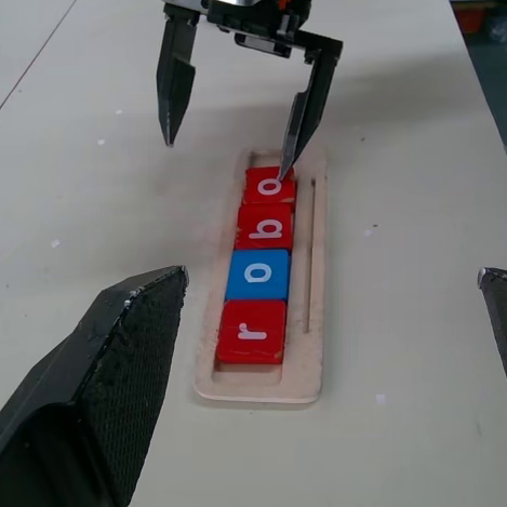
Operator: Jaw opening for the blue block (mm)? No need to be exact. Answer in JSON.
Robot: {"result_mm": 30}
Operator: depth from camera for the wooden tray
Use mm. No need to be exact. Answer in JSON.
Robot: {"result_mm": 189}
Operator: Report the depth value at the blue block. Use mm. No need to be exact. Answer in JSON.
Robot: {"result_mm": 219}
